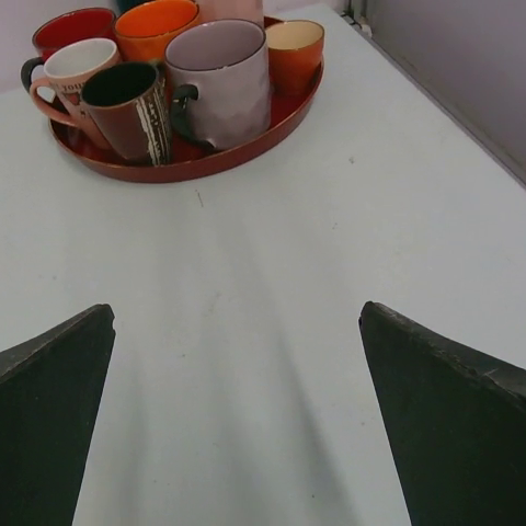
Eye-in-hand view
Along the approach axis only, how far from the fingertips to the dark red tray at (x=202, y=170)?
21.6cm
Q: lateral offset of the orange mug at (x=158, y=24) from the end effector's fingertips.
7.7cm left
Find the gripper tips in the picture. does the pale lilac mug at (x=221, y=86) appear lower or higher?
higher
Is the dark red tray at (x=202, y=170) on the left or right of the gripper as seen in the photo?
left
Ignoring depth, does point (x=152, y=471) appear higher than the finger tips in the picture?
no
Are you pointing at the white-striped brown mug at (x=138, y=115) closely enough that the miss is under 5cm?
no
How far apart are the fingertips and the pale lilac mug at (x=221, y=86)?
25.8cm
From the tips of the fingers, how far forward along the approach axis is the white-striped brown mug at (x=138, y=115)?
22.8cm
